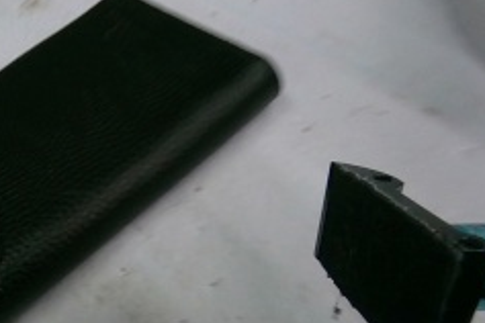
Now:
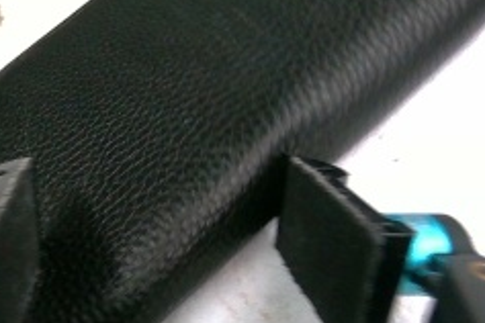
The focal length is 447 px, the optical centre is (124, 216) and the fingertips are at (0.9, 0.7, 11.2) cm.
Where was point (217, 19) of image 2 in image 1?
[86, 94]
